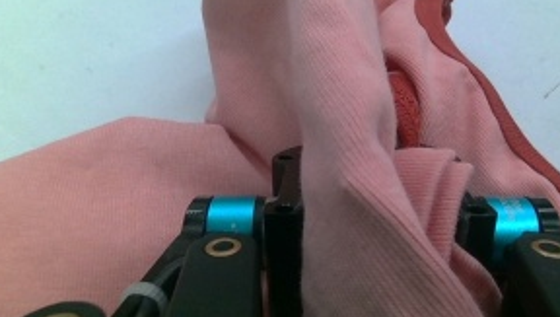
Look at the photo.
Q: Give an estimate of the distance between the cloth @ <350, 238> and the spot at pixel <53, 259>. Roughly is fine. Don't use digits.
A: Eight centimetres.
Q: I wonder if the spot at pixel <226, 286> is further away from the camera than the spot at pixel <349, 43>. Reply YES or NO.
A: NO.
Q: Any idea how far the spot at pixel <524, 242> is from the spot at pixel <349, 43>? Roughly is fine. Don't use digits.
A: Five centimetres.
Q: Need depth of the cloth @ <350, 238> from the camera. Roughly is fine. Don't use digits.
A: Seven centimetres.
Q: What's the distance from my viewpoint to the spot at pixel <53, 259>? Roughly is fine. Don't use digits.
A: Eleven centimetres.
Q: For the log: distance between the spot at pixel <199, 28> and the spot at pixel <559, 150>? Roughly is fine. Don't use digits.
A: Sixteen centimetres.
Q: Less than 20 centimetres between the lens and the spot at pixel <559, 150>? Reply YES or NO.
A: YES.
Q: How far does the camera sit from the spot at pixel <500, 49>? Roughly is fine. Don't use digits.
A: Eighteen centimetres.
